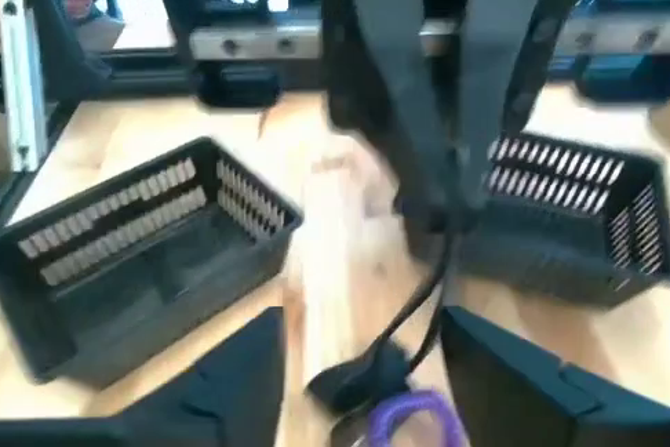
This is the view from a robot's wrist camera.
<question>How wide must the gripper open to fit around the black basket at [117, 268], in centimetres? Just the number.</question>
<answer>15.4</answer>
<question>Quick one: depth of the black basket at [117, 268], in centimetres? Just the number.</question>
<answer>30.3</answer>
